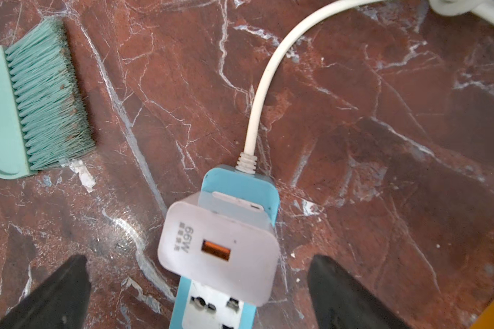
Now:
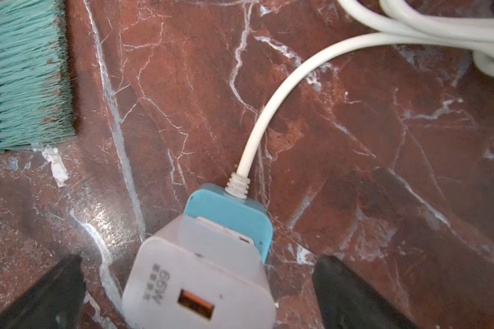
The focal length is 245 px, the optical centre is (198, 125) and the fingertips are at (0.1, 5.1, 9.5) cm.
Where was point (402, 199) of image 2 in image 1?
[387, 140]
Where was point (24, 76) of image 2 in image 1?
[43, 104]
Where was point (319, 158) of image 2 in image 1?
[308, 121]
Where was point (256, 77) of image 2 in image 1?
[241, 62]
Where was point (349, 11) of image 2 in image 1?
out of view
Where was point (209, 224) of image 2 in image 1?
[223, 196]
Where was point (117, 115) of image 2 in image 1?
[128, 121]
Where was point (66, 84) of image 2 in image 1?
[79, 103]
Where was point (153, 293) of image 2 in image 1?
[182, 244]
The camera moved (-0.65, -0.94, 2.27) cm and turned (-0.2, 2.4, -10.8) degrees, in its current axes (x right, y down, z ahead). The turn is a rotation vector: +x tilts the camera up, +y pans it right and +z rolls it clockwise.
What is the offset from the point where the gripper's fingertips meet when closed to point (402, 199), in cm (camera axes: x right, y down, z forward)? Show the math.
Match in image 1: (387, 140)
Lens distortion: small
With the camera's turn undone = (387, 140) rotated by (0.2, -2.4, 10.8) degrees = (365, 172)
Disparity in x = 365 − 402 = -37 px
Pixels from centre = 365 − 198 = 167 px
Depth = (focal length × move right − pixels from centre × move ahead) ÷ disparity = (245 × (-0.65) − 167 × 2.27) ÷ (-37) = (-159.25 − 379.09) ÷ (-37) = -538.34 ÷ (-37) = 14.5 cm
Right of the camera ≈ 12.1 cm
Down from the camera ≈ 4.1 cm
Offset = (right, down, depth) − fingertips = (12.1, 4.1, 14.5) − (0.1, 5.1, 9.5) = (12.0, -1.0, 5.0) cm
Between the fingers? no
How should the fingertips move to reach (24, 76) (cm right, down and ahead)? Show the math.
Match in image 1: (43, 104)
Lens distortion: small
With the camera's turn undone = (43, 104) rotated by (0.2, -2.4, 10.8) degrees = (35, 72)
Disparity in x = 35 − 24 = 11 px
Pixels from centre = 35 − 198 = -163 px
Depth = (focal length × move right − pixels from centre × move ahead) ÷ disparity = (245 × (-0.65) − (-163) × 2.27) ÷ 11 = (-159.25 − (-370.01)) ÷ 11 = 210.76 ÷ 11 = 19.2 cm
Right of the camera ≈ -13.7 cm
Down from the camera ≈ -3.6 cm
Offset = (right, down, depth) − fingertips = (-13.7, -3.6, 19.2) − (0.1, 5.1, 9.5) = (-13.8, -8.7, 9.7) cm
Between the fingers? no
